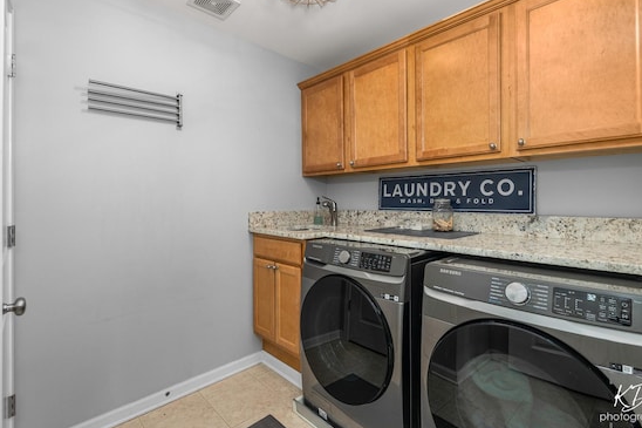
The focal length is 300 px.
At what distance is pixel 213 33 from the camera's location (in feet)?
6.97

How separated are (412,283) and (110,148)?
1787 mm

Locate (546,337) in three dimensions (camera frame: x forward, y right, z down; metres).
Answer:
(0.93, 0.71, 0.38)

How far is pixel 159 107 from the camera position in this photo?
1.92m

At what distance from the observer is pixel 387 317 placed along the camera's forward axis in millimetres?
1372

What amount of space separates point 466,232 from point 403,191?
591mm

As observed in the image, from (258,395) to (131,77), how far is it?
2.11 m

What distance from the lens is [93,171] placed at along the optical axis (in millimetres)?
1712

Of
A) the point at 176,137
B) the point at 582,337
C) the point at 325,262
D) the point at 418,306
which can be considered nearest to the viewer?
the point at 582,337

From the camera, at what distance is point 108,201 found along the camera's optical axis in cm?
177

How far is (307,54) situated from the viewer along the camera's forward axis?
250 cm

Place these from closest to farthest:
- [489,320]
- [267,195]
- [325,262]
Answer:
[489,320], [325,262], [267,195]

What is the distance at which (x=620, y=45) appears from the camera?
117 cm

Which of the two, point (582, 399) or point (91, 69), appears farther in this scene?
point (91, 69)

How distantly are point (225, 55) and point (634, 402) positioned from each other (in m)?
2.65

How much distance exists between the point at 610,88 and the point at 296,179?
6.80 ft

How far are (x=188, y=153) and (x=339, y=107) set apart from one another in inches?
45.4

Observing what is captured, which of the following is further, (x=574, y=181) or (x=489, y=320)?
(x=574, y=181)

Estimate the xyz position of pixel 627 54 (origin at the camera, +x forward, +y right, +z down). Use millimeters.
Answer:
(1155, 1265, -658)

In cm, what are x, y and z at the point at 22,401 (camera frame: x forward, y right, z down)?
(157, -142, 89)

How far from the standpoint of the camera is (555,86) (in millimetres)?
1335

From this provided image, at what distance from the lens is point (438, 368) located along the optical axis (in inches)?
47.3

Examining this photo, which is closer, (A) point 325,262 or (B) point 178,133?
(A) point 325,262
